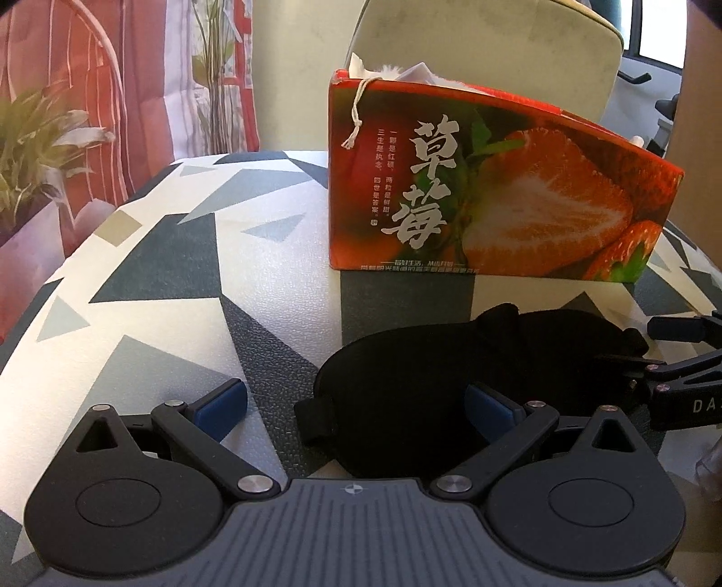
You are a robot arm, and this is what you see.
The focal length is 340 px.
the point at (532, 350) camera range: 0.171 m
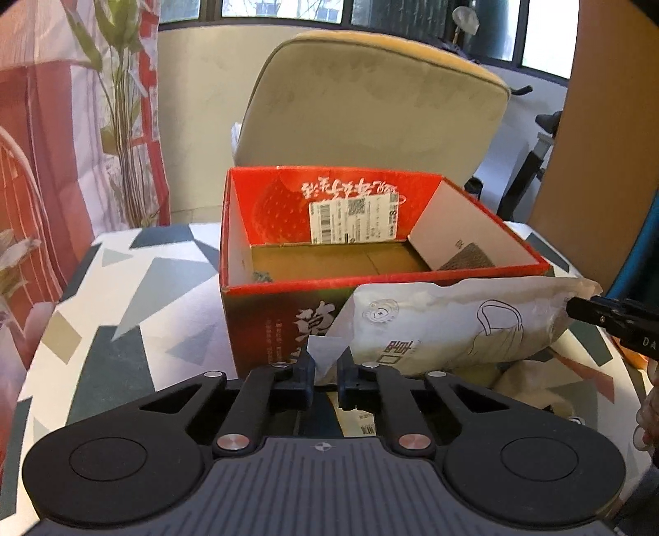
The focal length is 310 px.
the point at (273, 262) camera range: 0.404 m
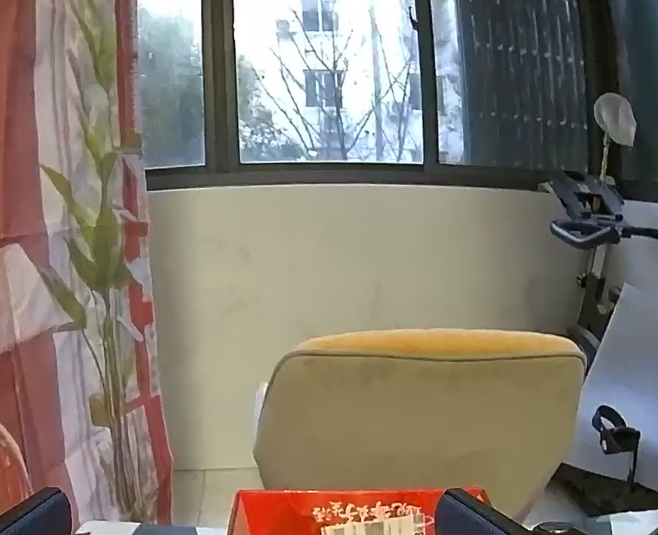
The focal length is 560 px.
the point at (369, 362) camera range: 0.644 m
